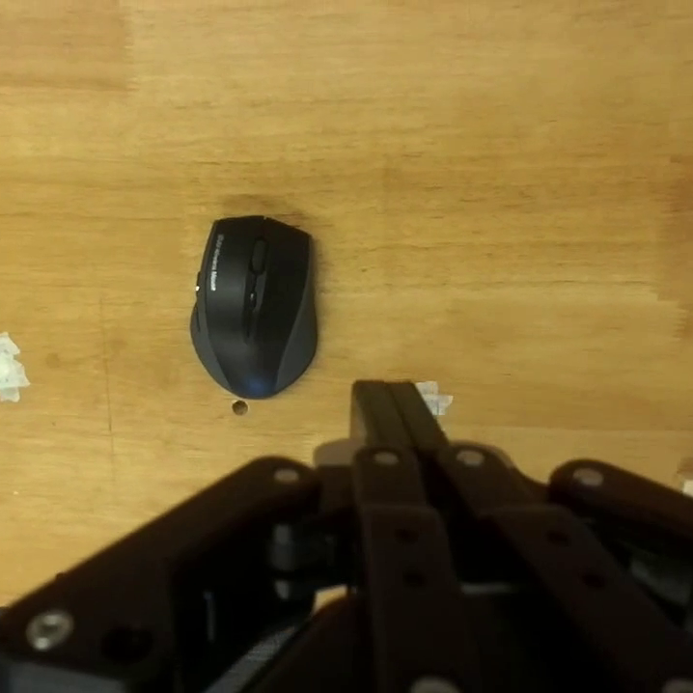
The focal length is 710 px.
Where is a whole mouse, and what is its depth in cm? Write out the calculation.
Pixel: (253, 307)
Opposite edges: (254, 215), (254, 399)
Apparent size = 399 - 215 = 184 px
True size: about 10.2 cm
Depth = focal length * true size / apparent size = 710 * 10.2 / 184 = 39.4 cm
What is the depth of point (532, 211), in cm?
37.8
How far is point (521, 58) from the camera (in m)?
0.356
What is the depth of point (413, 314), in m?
0.401
